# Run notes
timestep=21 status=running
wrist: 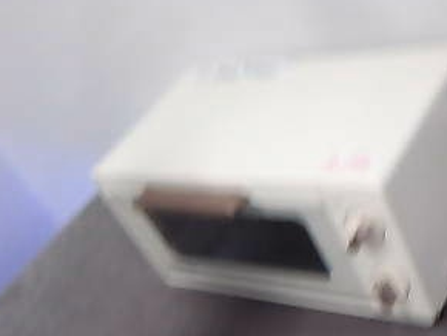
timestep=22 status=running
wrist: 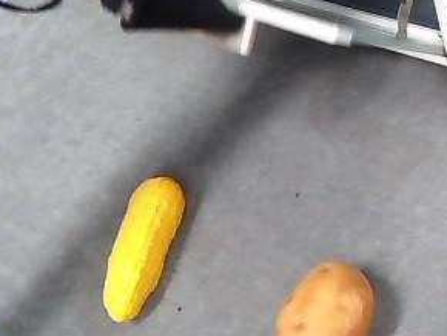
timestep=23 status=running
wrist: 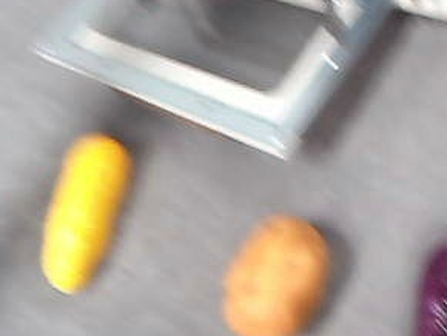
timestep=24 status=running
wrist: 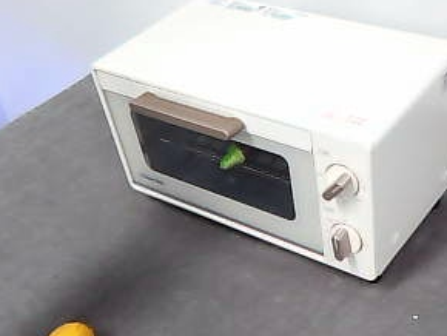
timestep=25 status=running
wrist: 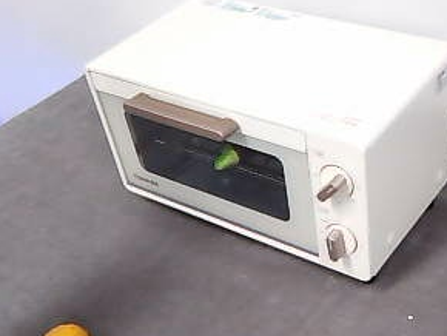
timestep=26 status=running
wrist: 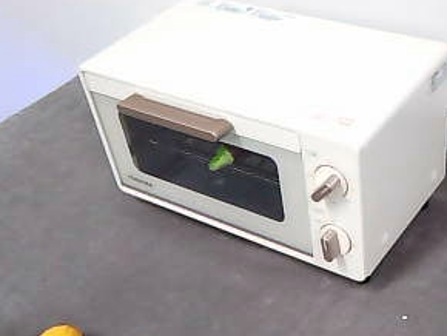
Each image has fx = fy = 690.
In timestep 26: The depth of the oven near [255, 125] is 26.7 inches.
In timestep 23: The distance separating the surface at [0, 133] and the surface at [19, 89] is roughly 1.9 inches.
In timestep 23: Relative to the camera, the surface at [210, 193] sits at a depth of 22.5 inches.
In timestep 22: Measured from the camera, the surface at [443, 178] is 21.5 inches away.
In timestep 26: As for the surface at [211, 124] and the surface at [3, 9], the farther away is the surface at [3, 9].
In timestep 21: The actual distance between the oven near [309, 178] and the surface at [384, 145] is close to 2.7 inches.
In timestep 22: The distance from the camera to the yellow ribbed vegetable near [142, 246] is 23.2 inches.
